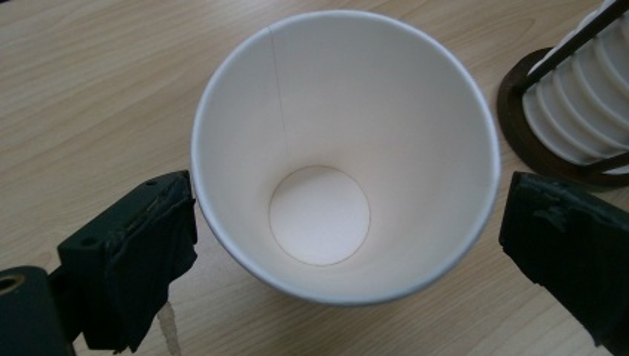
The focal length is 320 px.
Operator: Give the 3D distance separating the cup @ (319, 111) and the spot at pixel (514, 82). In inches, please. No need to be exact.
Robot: Roughly 6 in in a straight line.
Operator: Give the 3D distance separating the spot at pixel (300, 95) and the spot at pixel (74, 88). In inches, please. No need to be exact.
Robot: Roughly 7 in in a straight line.
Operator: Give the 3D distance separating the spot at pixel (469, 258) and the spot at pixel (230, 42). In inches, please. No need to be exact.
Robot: Roughly 8 in in a straight line.
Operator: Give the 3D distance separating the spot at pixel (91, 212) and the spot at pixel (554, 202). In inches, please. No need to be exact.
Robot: Roughly 9 in in a straight line.
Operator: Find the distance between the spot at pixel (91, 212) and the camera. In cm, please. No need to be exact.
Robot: Roughly 19 cm.
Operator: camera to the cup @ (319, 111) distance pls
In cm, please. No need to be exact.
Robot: Looks like 14 cm.
